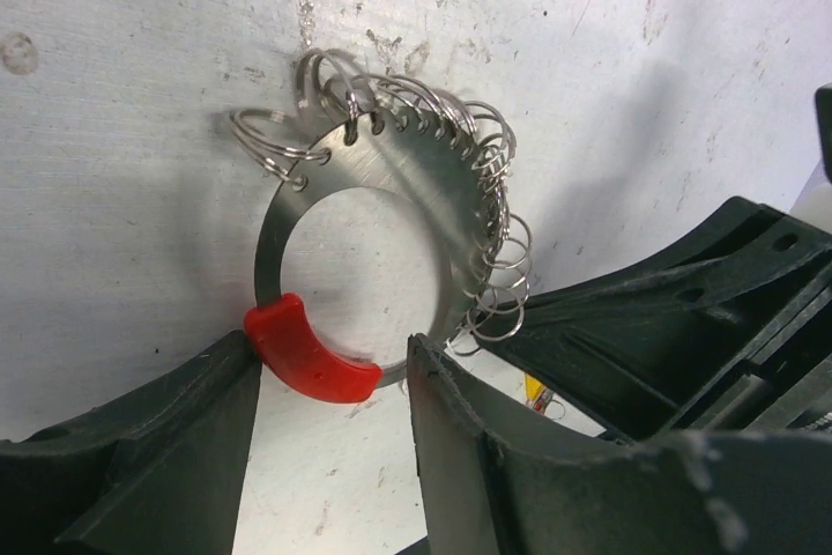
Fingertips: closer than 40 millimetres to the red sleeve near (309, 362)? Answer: yes
